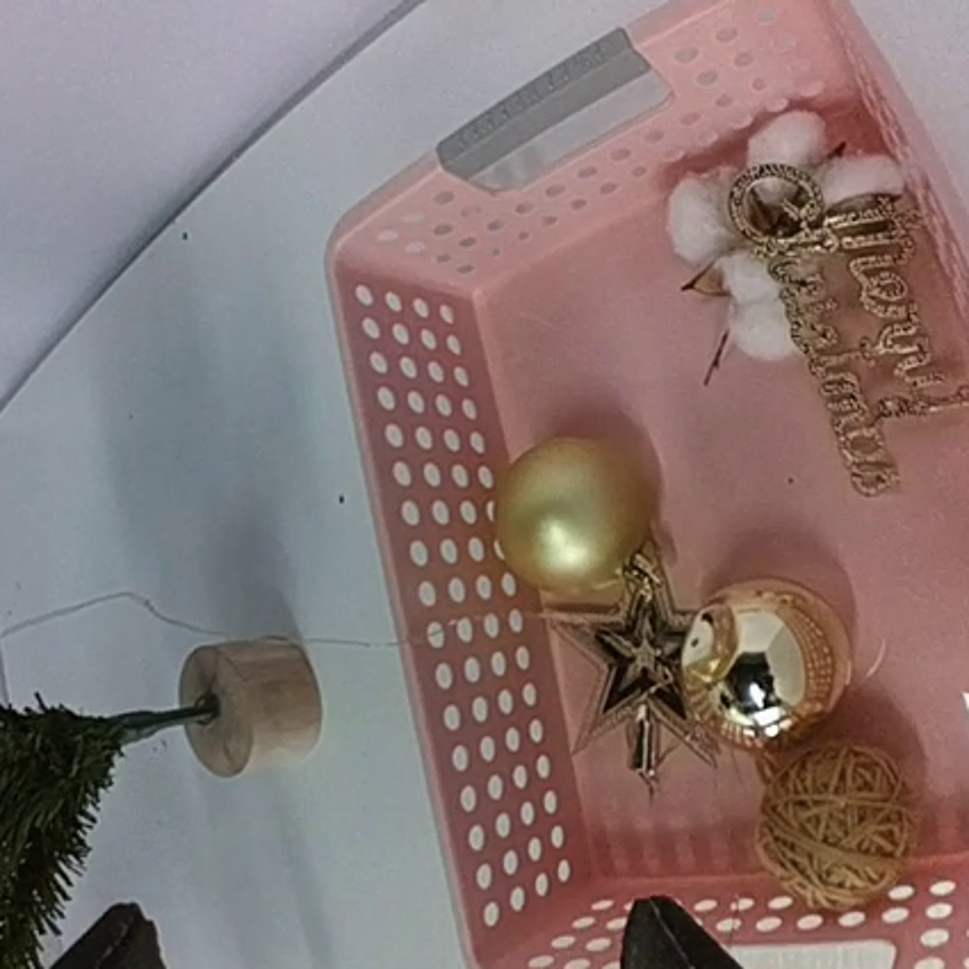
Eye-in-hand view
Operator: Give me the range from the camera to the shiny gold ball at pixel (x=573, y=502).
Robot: 265 millimeters
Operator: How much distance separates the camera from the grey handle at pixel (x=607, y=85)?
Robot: 213 millimeters
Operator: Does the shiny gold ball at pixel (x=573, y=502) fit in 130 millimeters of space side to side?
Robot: yes
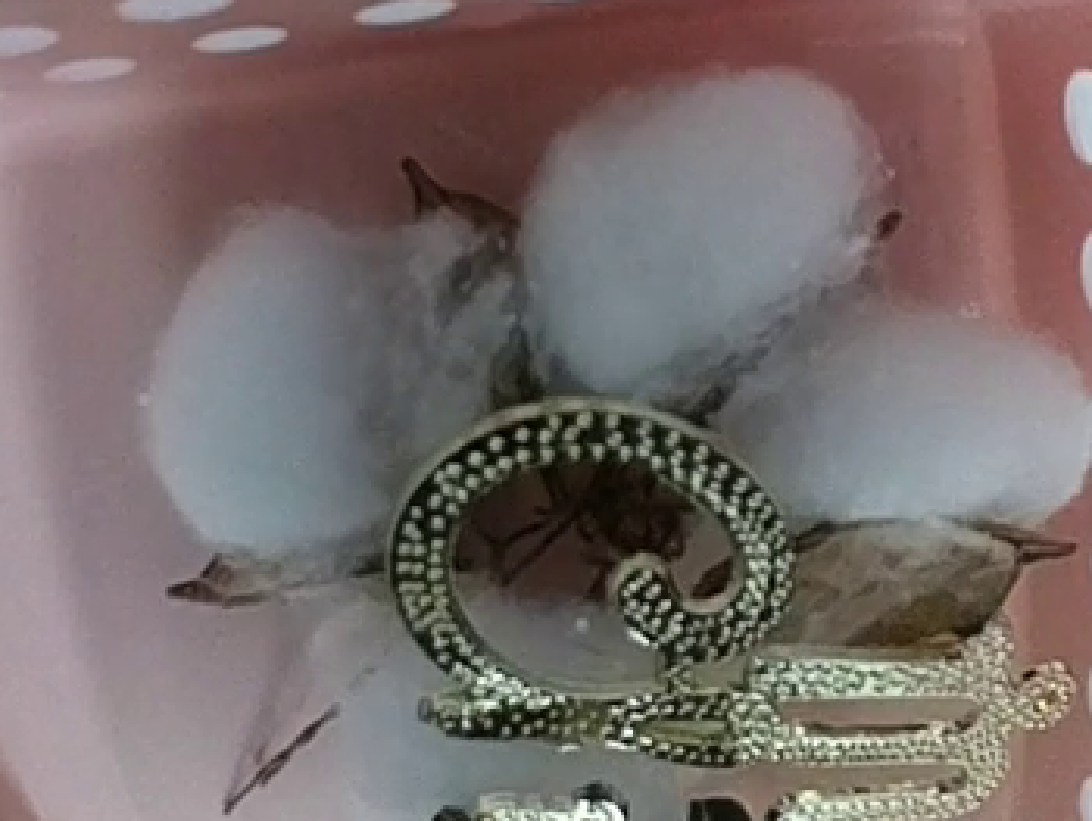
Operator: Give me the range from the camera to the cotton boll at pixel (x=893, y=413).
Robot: 82 millimeters
